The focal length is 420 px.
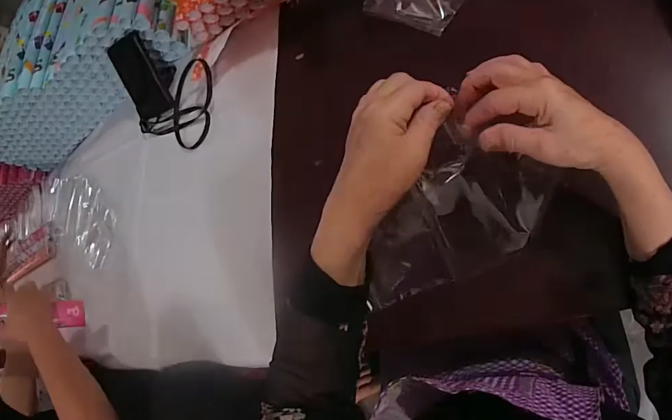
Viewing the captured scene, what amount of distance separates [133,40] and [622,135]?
29.49 inches

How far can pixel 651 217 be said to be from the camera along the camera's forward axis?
0.251m

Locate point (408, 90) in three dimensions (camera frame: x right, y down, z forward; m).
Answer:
(0.052, -0.091, 0.306)

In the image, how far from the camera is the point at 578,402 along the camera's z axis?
26.4 centimetres

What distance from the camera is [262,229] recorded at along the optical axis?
54.8 centimetres

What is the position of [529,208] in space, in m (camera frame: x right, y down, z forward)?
(0.187, -0.004, 0.378)

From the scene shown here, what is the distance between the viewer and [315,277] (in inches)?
14.49

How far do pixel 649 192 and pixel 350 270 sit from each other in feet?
0.785

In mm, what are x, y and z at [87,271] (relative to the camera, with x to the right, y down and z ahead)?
(-539, 108, 779)

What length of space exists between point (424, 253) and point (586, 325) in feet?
0.899

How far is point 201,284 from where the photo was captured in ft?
1.920

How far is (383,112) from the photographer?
296mm

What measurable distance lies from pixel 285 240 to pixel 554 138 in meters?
0.356

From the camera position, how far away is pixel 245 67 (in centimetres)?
63.7

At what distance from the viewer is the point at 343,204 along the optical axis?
30.5 centimetres

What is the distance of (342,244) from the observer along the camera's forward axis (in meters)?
0.310

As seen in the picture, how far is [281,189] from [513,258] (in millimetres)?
310
